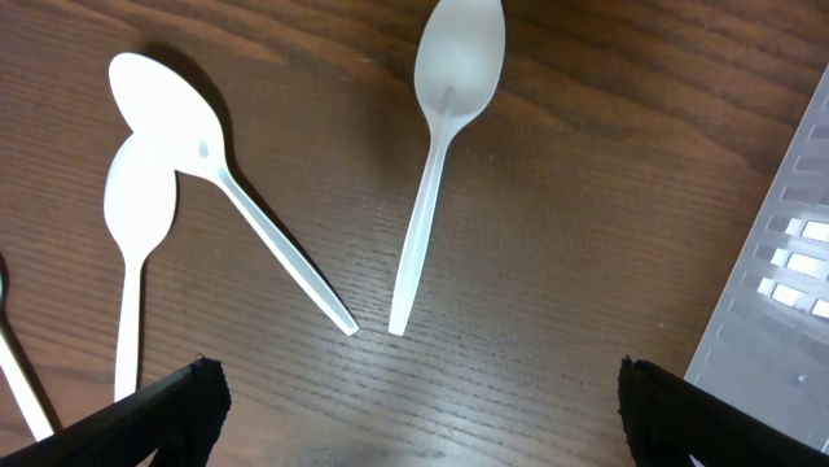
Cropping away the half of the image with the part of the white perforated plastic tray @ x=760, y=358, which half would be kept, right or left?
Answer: left
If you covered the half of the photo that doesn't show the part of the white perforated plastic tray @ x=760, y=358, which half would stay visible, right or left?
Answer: right
